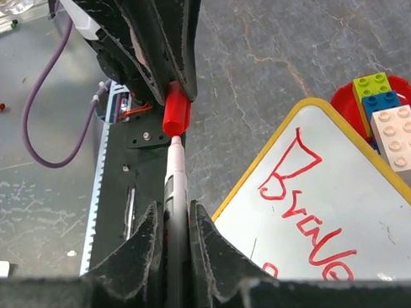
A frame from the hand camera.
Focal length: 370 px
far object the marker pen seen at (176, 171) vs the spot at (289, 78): spot at (289, 78)
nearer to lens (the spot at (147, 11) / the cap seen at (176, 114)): spot at (147, 11)
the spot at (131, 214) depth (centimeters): 46.2
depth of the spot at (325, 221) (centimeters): 27.1
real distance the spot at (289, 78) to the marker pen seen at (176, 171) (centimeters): 36.8
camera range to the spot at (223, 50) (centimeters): 55.2
